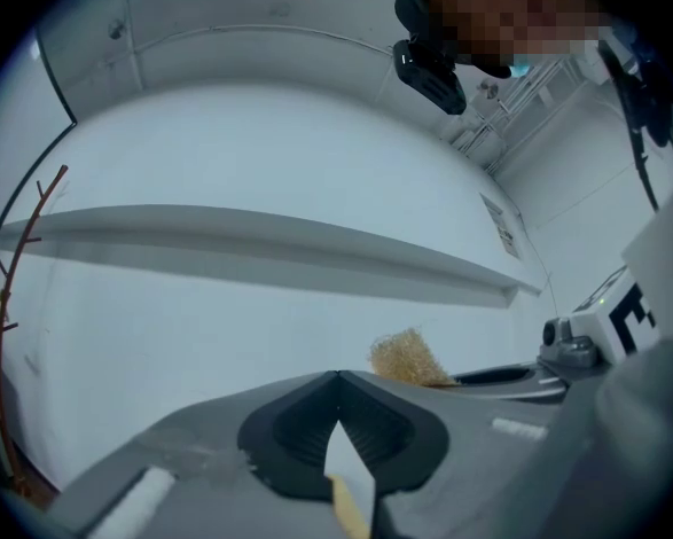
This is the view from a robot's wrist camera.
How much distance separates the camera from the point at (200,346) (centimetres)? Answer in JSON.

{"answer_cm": 37.5}

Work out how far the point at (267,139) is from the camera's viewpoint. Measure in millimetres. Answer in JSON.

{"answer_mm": 528}

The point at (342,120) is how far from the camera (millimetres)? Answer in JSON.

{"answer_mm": 725}

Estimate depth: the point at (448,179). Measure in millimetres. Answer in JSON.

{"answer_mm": 813}

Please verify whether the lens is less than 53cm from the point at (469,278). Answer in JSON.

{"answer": false}

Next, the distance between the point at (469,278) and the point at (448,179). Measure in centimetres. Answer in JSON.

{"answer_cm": 54.4}

